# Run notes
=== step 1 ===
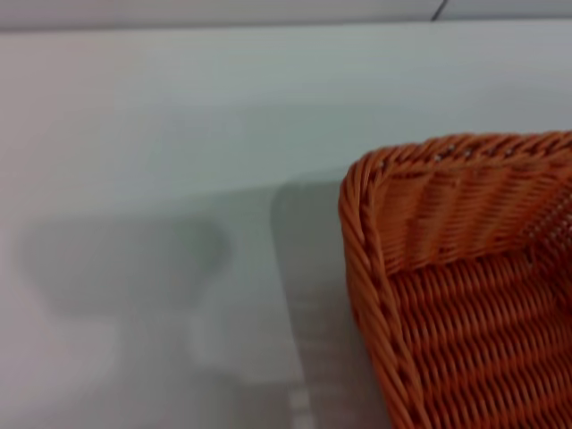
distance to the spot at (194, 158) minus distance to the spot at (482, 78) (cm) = -11.4
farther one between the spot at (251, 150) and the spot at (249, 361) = spot at (251, 150)
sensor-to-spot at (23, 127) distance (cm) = 35.0
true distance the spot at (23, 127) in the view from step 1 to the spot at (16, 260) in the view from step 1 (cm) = 9.1
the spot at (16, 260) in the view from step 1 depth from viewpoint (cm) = 31.2
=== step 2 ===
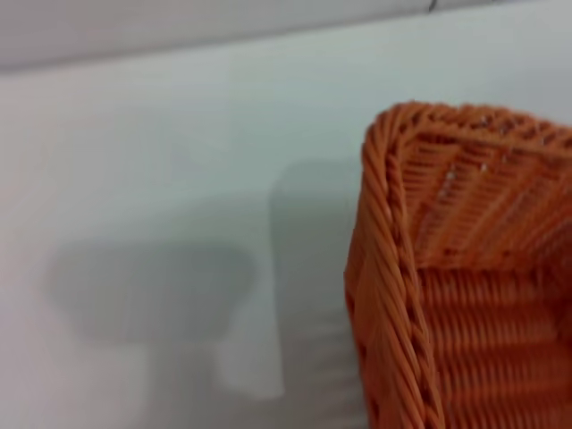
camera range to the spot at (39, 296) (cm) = 31.4
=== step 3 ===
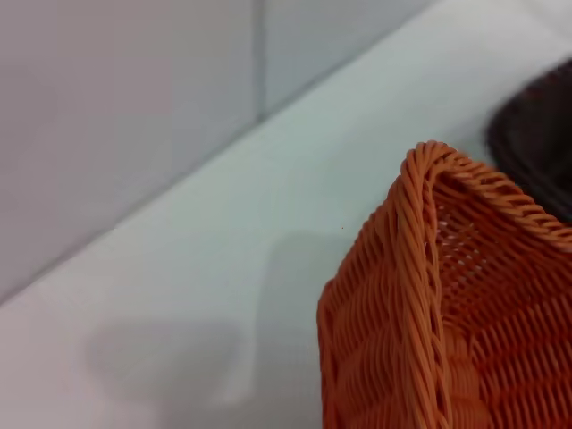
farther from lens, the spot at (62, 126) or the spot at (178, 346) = spot at (178, 346)
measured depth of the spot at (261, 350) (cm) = 44.7
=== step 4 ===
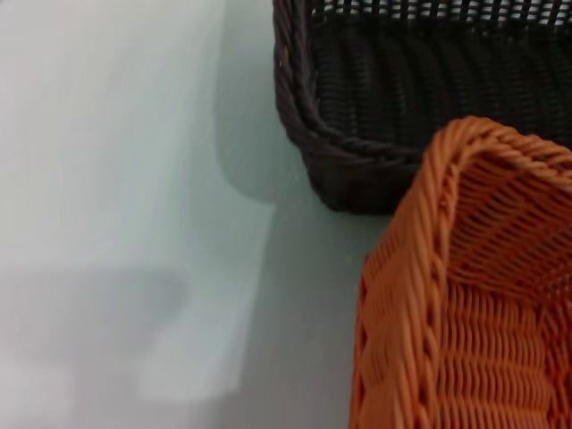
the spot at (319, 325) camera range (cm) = 33.9
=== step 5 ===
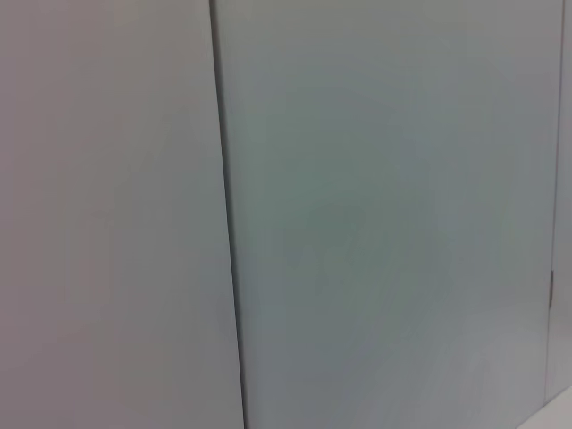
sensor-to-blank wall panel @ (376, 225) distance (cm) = 40.9
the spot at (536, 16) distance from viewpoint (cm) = 49.5
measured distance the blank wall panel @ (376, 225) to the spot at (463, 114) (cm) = 12.8
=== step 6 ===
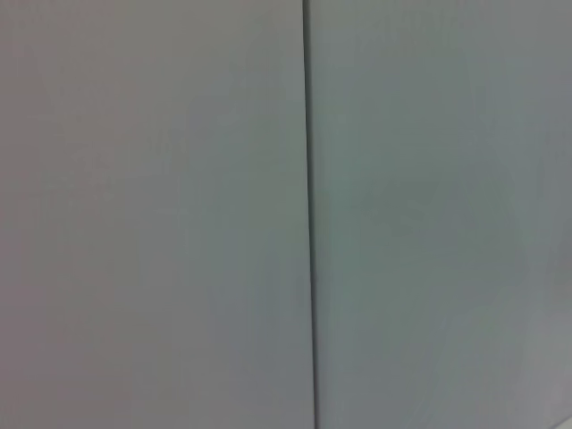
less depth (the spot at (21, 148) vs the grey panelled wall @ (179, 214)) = spot at (21, 148)
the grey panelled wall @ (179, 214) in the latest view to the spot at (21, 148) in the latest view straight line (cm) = 8.0
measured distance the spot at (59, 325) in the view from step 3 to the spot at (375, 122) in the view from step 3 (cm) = 36.5
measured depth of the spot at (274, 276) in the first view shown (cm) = 34.7
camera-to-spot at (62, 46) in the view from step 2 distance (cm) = 38.2
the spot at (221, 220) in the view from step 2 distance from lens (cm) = 35.5
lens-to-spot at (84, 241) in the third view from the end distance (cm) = 34.1
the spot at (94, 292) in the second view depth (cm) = 32.0
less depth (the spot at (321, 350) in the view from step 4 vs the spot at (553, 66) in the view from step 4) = spot at (321, 350) in the view from step 4
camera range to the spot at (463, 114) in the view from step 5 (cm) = 45.3
